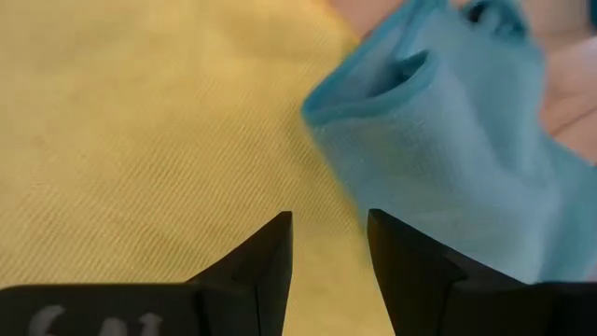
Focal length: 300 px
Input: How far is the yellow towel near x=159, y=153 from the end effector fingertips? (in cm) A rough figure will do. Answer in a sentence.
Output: I'd put it at 7 cm.
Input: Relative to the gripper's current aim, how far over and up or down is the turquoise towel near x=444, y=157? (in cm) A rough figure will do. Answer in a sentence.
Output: Move 5 cm to the right and 2 cm up to align with the turquoise towel near x=444, y=157.
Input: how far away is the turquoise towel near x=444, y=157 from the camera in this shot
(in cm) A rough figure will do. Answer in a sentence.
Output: Its depth is about 13 cm.
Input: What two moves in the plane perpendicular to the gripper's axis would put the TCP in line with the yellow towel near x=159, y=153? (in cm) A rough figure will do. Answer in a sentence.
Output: To line the gripper up with the yellow towel near x=159, y=153 in its own frame, it should move 7 cm to the left and 2 cm up.
